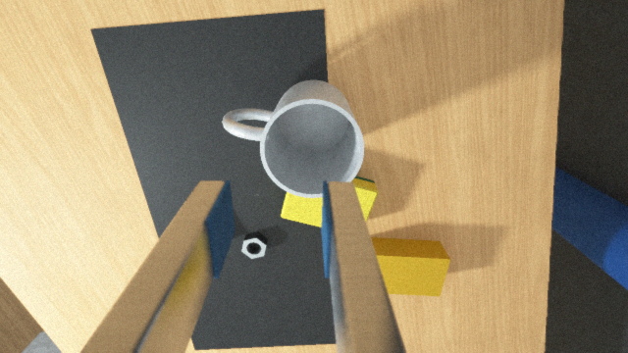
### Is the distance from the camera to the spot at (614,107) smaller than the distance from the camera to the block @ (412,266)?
no

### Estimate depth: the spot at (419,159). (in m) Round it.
The camera is 0.33 m from the spot at (419,159).

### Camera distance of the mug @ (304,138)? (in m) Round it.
About 0.32 m.

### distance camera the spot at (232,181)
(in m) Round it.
Looks like 0.34 m.

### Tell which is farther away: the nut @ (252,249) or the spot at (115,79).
The nut @ (252,249) lies farther out.

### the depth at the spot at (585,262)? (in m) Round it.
That's 0.59 m.

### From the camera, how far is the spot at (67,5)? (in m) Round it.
It's 0.28 m away.

